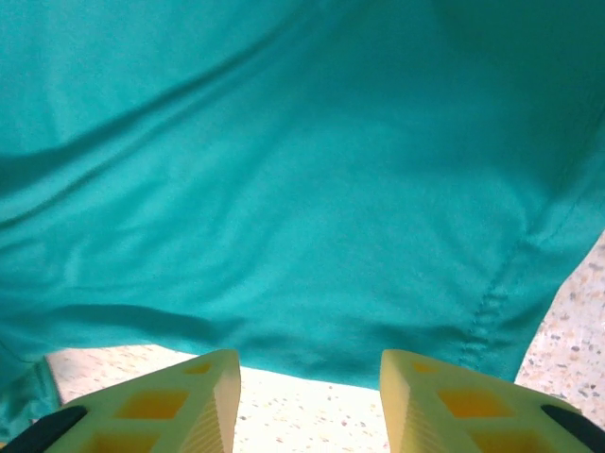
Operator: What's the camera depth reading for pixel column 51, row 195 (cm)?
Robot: 20.0cm
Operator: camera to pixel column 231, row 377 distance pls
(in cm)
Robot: 8.5cm
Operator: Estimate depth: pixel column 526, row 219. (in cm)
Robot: 12.6cm
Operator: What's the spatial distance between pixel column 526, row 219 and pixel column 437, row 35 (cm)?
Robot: 6.8cm
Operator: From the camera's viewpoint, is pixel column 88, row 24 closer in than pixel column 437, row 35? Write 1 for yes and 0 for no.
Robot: 0
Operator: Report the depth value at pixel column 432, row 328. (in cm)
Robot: 15.1cm
